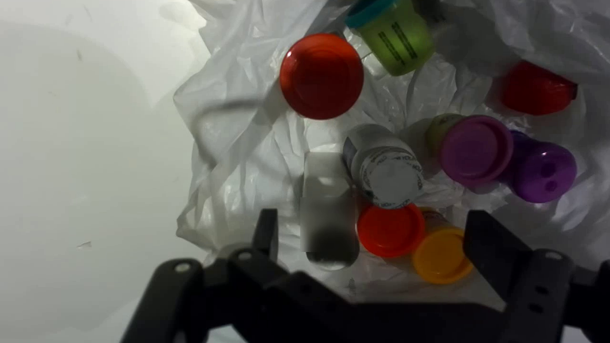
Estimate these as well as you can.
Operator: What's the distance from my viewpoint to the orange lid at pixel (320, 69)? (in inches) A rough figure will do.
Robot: about 7 inches
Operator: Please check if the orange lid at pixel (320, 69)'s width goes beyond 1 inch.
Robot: yes
